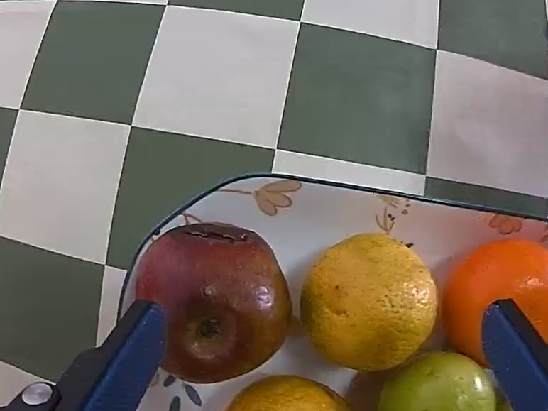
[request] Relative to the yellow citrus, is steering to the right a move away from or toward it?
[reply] Toward.
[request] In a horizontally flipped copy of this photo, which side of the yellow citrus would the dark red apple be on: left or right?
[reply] Right.
